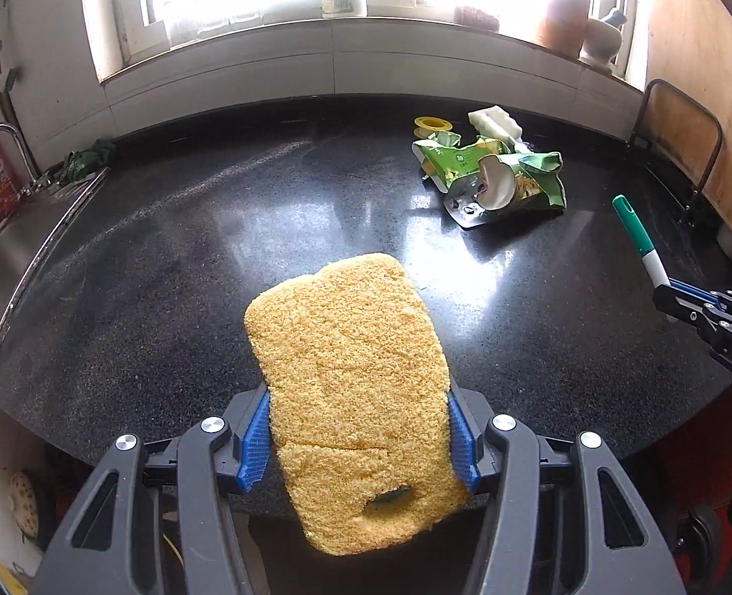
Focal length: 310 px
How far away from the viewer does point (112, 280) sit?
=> 233 millimetres
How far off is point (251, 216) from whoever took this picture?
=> 284 millimetres
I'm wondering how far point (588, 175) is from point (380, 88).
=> 367 millimetres
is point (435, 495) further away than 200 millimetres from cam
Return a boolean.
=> false
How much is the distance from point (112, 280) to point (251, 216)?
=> 163 millimetres
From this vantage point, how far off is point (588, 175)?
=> 374 millimetres
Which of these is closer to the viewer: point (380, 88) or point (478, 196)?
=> point (478, 196)
